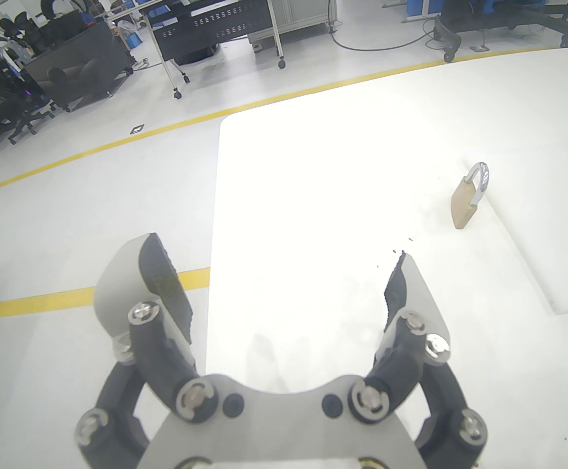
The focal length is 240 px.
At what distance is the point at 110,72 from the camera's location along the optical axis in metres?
3.28

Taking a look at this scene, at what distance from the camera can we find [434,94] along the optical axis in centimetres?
38.9

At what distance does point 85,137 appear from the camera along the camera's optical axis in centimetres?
255.8

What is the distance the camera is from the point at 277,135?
406 millimetres

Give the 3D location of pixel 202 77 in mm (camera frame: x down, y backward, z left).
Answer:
(-1802, -2722, 937)

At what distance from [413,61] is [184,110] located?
2066mm

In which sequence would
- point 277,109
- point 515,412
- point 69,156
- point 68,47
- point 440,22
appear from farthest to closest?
point 68,47
point 69,156
point 440,22
point 277,109
point 515,412

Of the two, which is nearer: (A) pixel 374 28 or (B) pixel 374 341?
(B) pixel 374 341

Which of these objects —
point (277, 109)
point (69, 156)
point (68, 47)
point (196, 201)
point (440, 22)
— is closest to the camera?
point (277, 109)

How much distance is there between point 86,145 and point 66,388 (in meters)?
2.44

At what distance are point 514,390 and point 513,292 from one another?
86mm

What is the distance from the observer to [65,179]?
6.844ft

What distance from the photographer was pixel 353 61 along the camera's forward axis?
207.2cm

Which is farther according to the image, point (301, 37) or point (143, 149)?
point (301, 37)

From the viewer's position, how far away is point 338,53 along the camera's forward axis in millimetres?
2229

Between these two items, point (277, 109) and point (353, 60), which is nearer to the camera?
point (277, 109)

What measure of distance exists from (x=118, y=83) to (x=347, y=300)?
188.47 inches

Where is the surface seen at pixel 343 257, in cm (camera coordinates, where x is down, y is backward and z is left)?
(2.6, -26.1, -6.5)

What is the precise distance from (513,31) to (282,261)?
316.9 cm

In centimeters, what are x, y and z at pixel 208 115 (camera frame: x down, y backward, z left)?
(-105.3, -210.8, 66.7)

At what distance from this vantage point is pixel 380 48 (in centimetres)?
210.8

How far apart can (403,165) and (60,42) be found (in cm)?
477.4

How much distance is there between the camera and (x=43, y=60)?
281.8 centimetres
